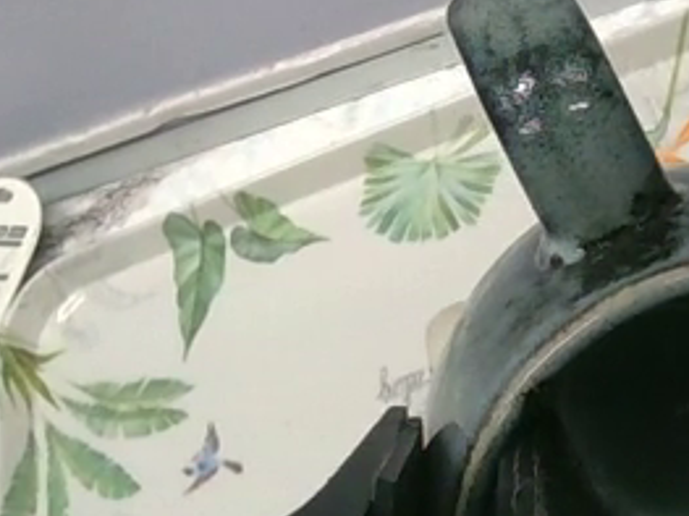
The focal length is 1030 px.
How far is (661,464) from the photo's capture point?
6.24 inches

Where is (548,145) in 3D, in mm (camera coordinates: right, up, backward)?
(25, 14, -123)

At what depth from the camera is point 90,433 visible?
524mm

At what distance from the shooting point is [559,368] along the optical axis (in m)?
0.115

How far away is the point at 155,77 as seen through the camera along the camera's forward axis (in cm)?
59.0

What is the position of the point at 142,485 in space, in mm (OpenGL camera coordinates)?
(-92, -106, -495)

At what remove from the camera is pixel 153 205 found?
1.888 ft

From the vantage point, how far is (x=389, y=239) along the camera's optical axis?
0.487 m

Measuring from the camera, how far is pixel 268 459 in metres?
0.468

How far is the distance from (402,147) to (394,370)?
4.43 inches

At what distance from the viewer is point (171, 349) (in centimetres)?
52.1

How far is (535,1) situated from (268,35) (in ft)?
1.474

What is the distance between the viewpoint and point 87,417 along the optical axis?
529 millimetres

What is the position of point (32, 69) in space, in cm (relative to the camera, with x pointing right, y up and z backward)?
(-16.2, 9.9, -58.2)
